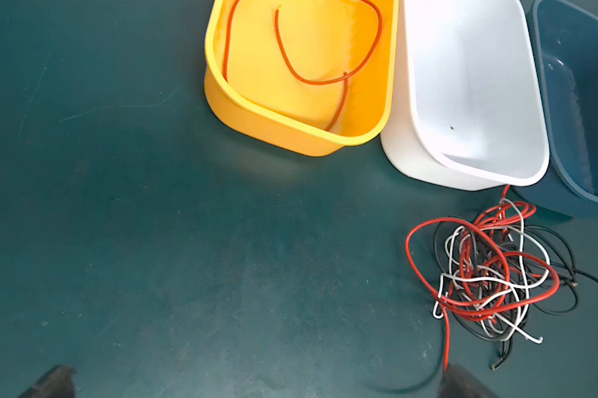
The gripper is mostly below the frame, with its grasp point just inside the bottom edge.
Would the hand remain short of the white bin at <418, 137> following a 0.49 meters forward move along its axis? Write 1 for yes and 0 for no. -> 0
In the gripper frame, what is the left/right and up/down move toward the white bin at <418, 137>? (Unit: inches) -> Right: 5.8 inches, then down: 1.0 inches.
